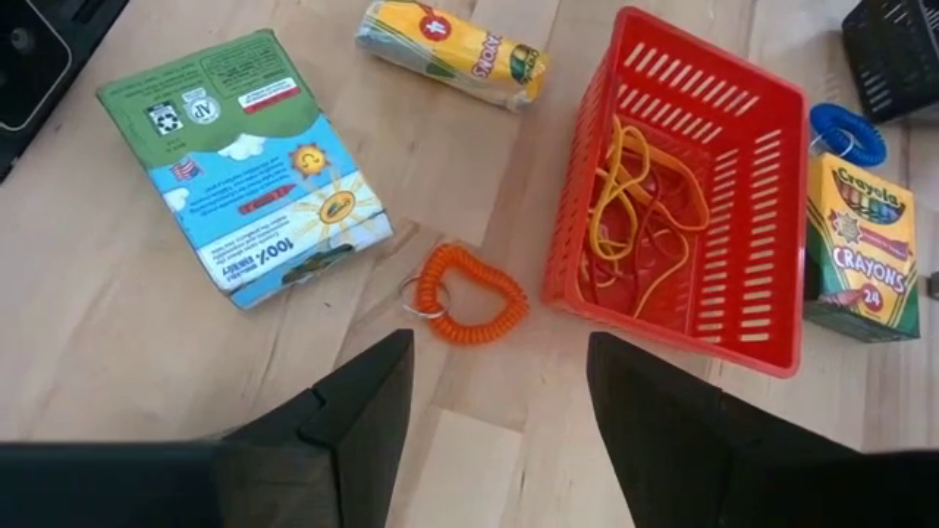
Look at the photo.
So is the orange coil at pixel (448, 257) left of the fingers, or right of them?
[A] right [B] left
[B]
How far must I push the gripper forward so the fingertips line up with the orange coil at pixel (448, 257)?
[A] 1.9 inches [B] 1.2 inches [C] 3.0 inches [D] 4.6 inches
[D]
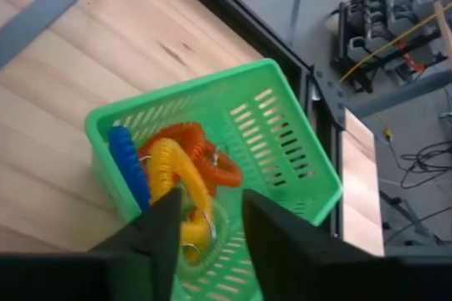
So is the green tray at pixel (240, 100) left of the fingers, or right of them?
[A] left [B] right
[B]
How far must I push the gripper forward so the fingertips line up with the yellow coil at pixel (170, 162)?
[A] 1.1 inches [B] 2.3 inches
[A]
